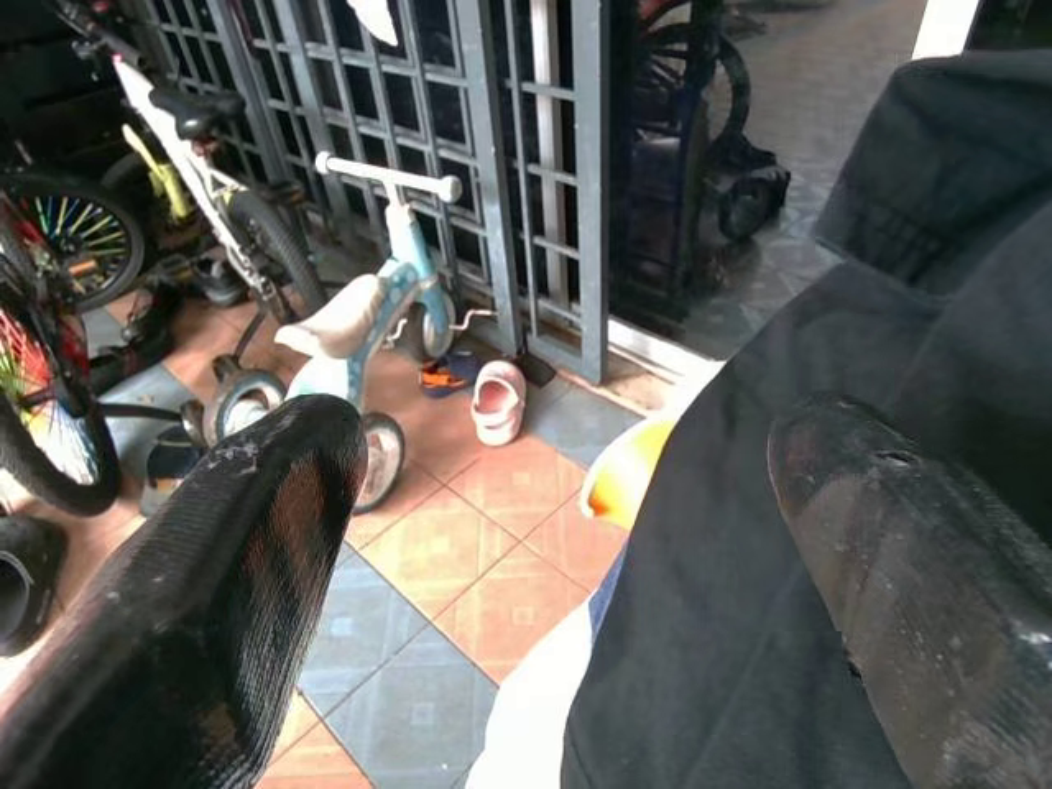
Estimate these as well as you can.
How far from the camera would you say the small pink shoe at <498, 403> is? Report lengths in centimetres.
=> about 119.8 cm
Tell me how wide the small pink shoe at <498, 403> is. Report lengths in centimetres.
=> about 9.2 cm
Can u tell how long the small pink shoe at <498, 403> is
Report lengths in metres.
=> about 0.147 m
